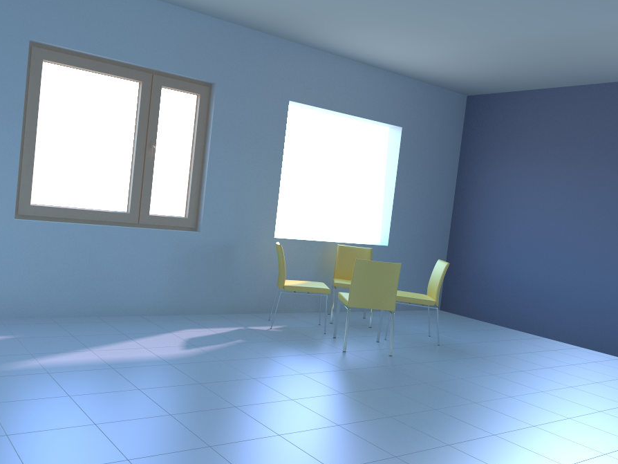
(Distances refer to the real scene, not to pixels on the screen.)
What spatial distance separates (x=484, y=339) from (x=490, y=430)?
8.60 ft

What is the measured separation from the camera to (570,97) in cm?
609

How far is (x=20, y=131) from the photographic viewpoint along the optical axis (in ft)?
14.1

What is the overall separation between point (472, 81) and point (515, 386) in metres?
3.44

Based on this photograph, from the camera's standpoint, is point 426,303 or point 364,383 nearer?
point 364,383

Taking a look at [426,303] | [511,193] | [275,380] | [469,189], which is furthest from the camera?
[469,189]

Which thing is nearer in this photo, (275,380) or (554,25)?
(275,380)

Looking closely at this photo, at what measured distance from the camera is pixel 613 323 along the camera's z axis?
5609 mm

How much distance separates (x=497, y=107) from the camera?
6762mm

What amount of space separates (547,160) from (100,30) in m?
4.37

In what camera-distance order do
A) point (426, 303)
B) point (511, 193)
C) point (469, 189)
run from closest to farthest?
point (426, 303) → point (511, 193) → point (469, 189)

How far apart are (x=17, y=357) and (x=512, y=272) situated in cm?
486

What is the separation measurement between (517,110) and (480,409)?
4030mm

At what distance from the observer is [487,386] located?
13.1 ft

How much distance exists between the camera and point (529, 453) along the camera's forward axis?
9.49 ft

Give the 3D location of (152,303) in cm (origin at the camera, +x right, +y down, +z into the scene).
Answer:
(-129, 59, 501)

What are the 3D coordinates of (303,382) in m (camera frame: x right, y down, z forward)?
(-0.03, 0.89, 3.62)

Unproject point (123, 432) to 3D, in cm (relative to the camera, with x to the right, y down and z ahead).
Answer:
(-79, 85, 258)

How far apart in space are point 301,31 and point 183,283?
236 cm

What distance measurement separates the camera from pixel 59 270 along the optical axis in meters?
4.54

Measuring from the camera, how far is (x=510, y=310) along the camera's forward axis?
6.46 meters

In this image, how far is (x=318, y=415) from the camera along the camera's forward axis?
10.1 feet

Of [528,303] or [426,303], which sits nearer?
[426,303]
